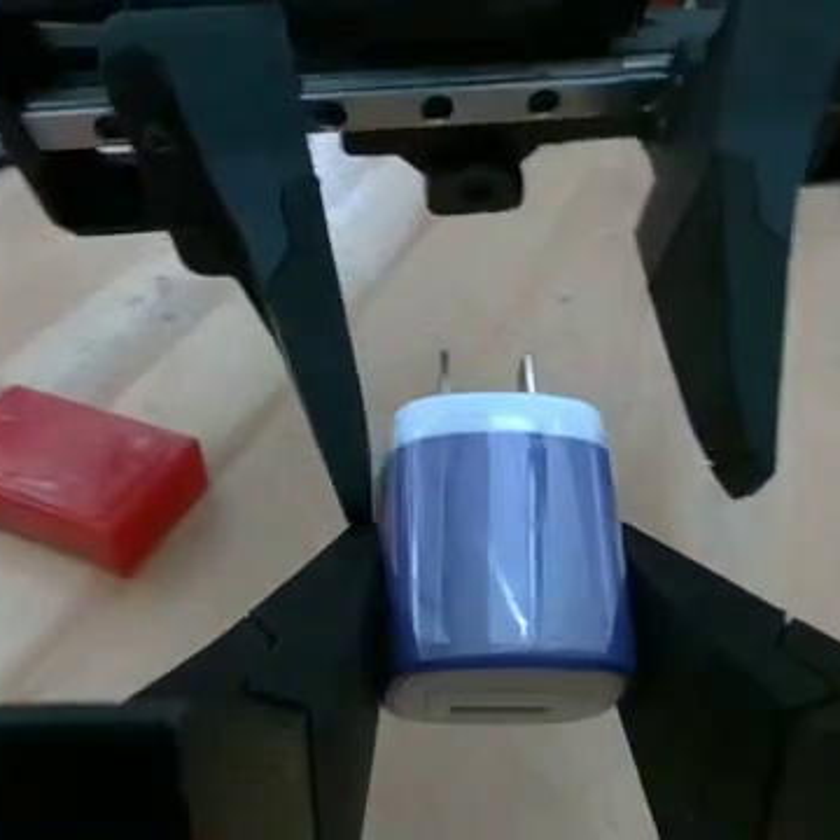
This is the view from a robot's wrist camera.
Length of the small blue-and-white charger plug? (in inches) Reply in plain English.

close to 1.6 inches

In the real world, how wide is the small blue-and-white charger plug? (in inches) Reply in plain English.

My estimate is 1.1 inches.

